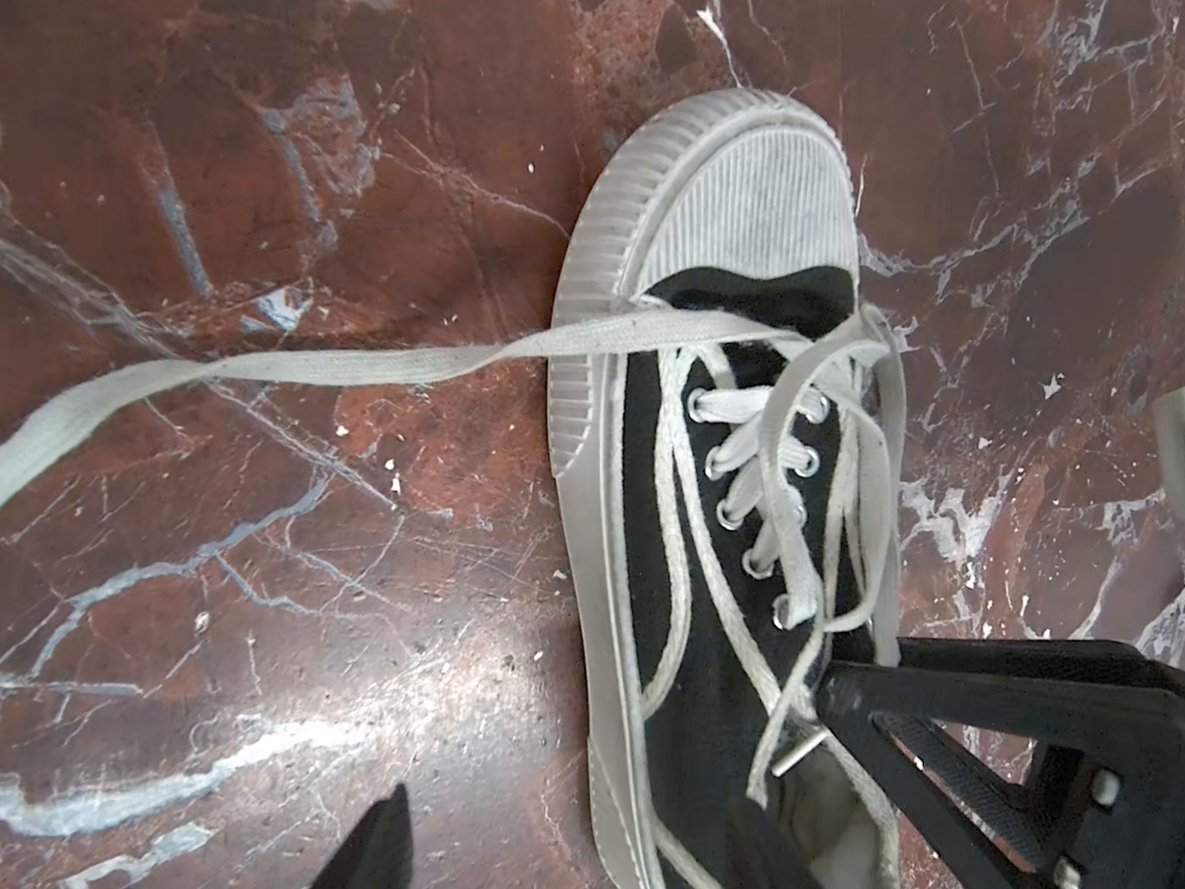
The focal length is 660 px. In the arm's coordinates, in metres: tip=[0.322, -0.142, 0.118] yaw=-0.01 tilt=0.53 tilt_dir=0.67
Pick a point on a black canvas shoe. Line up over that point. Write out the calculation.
Black canvas shoe: at (721, 450)
Where the gripper would land: (401, 597)
Offset right in the picture ≈ 0.080 m
Offset up in the picture ≈ 0.041 m
Picture right, in the arm's axes = (cos(yaw), sin(yaw)) = (cos(-0.01), sin(-0.01)) = (1.000, -0.010)
Picture up, in the arm's axes = (-sin(yaw), cos(yaw)) = (0.010, 1.000)
Move = offset right · picture right + offset up · picture up = 0.080 · (1.000, -0.010) + 0.041 · (0.010, 1.000) = (0.080, 0.040) m
New position = tip + move = (0.322, -0.142) + (0.080, 0.040) = (0.402, -0.102) m
Length of the move = √(0.080² + 0.040²) = 0.089 m
Lined up before the move (within 0.02 m)? 0.089 ≥ 0.02, so no
